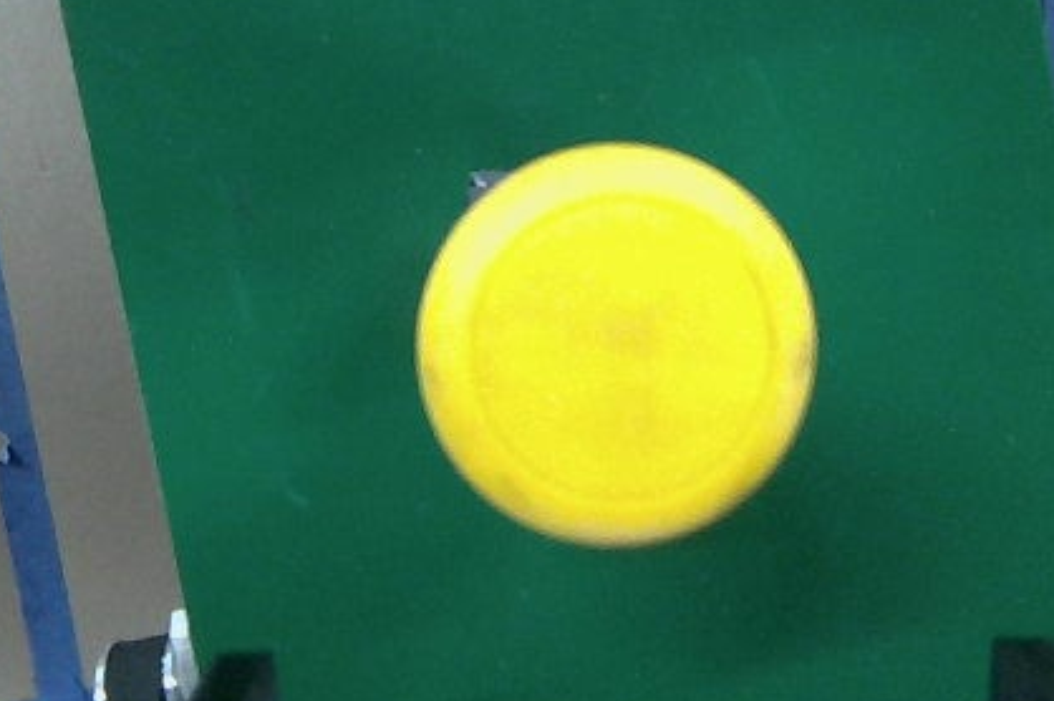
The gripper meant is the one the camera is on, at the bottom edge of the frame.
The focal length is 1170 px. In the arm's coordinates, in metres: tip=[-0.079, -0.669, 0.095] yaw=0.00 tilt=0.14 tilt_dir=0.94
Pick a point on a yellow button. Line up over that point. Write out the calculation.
Yellow button: at (616, 324)
Where the gripper would land: (602, 618)
Error right in the picture ≈ -0.002 m
Error up in the picture ≈ 0.048 m
Picture right, in the arm's axes = (cos(yaw), sin(yaw)) = (cos(0.00), sin(0.00)) = (1.000, 0.000)
Picture up, in the arm's axes = (-sin(yaw), cos(yaw)) = (0.000, 1.000)
Move = error right × picture right + error up × picture up = -0.002 × (1.000, 0.000) + 0.048 × (0.000, 1.000) = (-0.002, 0.048) m
Target = tip + move = (-0.079, -0.669) + (-0.002, 0.048) = (-0.081, -0.621) m
Length of the move = √((-0.002)² + 0.048²) = 0.048 m
Lined up before moving (within 0.02 m)? 0.048 ≥ 0.02, so no
